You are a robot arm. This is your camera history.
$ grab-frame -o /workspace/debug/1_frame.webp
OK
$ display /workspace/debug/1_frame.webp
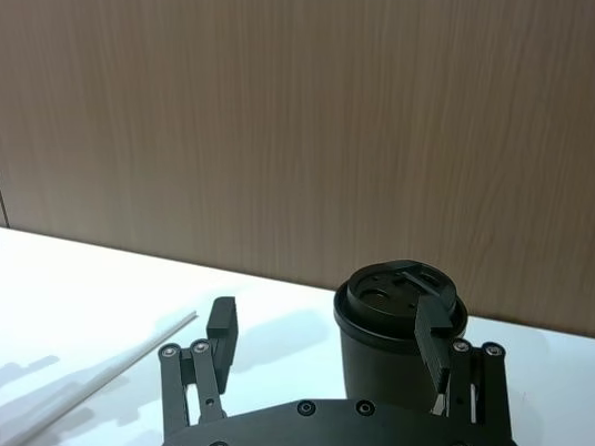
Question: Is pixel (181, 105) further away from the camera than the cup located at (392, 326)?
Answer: yes

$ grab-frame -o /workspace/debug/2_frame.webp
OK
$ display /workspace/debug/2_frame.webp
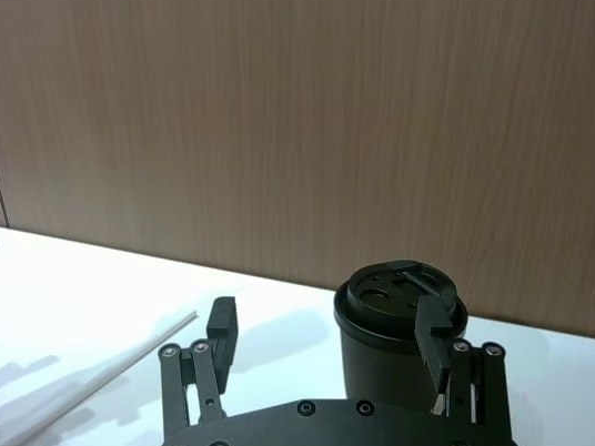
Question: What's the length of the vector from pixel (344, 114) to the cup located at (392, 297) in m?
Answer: About 0.202 meters, straight-line.

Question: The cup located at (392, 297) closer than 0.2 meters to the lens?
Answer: no

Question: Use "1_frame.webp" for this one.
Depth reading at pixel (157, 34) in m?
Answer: I'd estimate 0.446 meters.

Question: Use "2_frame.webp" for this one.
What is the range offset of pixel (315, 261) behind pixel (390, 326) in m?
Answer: Roughly 0.226 meters.

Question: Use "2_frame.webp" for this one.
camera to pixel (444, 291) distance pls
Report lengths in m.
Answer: Approximately 0.284 meters.

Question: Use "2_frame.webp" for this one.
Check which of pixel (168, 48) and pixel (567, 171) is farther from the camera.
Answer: Pixel (168, 48), I'd say.

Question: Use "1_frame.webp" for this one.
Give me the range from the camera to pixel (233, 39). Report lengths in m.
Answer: 0.423 meters or so.

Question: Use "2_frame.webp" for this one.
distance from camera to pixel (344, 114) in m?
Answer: Estimated at 0.417 meters.

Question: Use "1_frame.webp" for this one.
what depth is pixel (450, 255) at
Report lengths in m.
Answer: The camera is 0.438 meters from pixel (450, 255).

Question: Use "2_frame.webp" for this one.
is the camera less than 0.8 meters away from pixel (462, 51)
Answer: yes

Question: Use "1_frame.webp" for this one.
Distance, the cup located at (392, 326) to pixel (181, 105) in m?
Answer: That's roughly 0.333 meters.

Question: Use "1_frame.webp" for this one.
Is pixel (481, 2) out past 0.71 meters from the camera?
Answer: no

